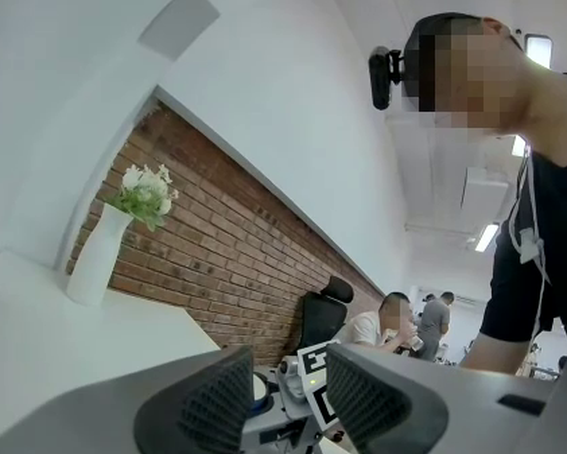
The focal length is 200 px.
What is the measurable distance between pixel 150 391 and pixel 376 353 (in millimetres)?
105

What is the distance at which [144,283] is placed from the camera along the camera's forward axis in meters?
0.71

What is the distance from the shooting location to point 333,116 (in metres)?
1.27

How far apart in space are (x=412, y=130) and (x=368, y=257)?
60.97 inches

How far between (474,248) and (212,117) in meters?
4.44

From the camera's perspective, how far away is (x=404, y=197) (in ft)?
10.07

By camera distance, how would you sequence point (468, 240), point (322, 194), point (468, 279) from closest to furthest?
point (322, 194) → point (468, 240) → point (468, 279)

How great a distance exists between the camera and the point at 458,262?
11.348 feet

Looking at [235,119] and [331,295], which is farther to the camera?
[331,295]

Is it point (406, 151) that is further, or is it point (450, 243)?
point (450, 243)

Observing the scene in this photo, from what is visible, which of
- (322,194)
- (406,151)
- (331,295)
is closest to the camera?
(322,194)

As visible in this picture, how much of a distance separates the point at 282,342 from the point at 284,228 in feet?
2.84

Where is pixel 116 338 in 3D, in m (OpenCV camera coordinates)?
(-0.342, 0.214, 0.308)

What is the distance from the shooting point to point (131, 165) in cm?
63.8

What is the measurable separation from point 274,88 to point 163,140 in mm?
553

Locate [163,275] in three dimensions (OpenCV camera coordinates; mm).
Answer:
(-501, 191, 764)

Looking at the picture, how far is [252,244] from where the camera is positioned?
1.09 meters

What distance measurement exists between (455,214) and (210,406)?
4.17 meters

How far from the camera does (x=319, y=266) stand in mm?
1624

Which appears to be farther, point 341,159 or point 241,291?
point 341,159

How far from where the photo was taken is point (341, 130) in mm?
1370

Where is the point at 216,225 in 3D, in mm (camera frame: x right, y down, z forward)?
(-311, -10, 921)

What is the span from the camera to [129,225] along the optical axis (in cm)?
66.0
